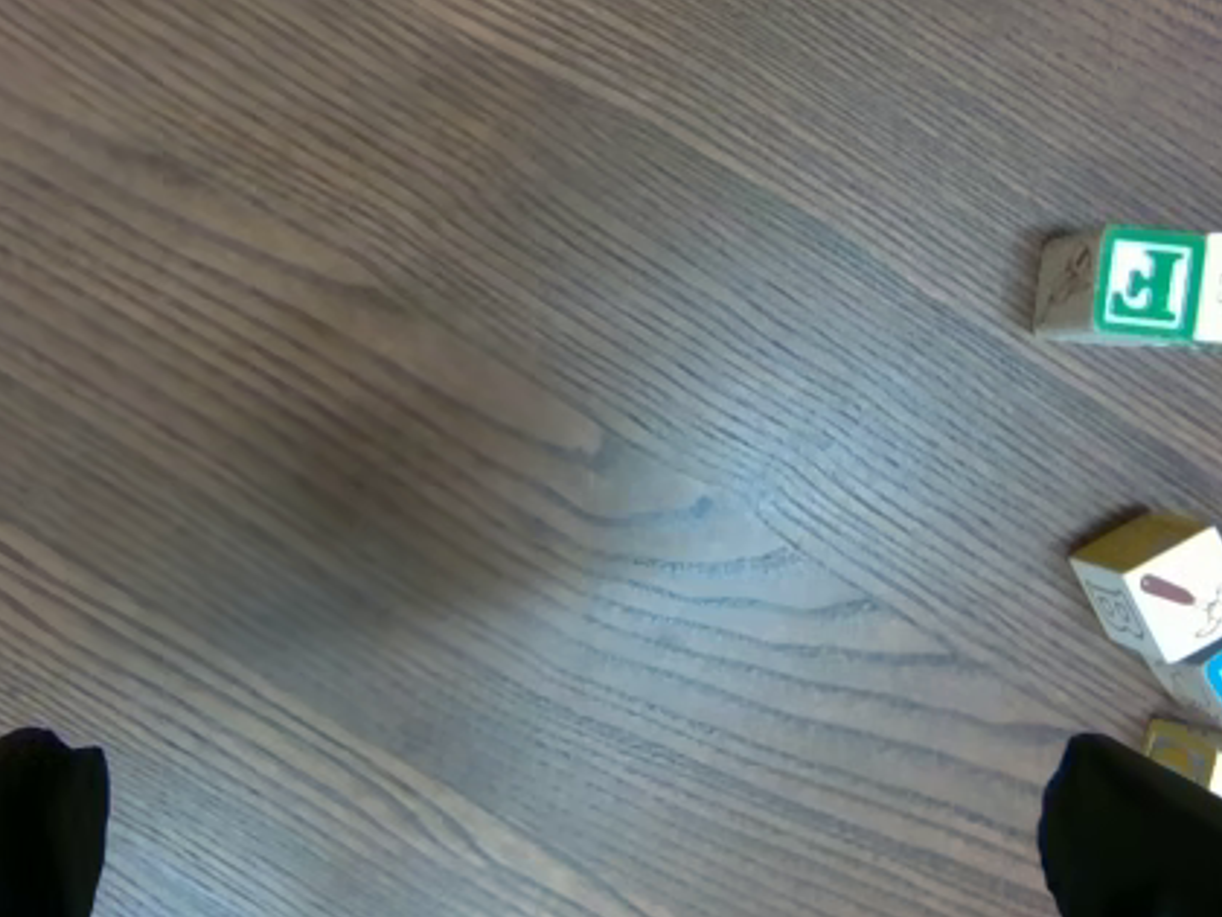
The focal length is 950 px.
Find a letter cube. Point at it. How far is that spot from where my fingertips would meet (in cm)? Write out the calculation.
Where the fingertips would meet: at (530, 788), depth ≈ 9.5 cm
Letter cube: at (1159, 572), depth ≈ 27.0 cm
Ahead = object depth - fingertip depth = 27.0 - 9.5 = 17.5 cm
Right of the fingertips ≈ 17.9 cm
Down from the fingertips ≈ 0.0 cm
Straight-line distance = √(ahead² + right² + down²) = √(17.5² + 17.9² + 0.0²) = 25.0 cm
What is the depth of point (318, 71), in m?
0.288
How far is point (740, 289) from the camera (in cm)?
29.5
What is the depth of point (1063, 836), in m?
0.087
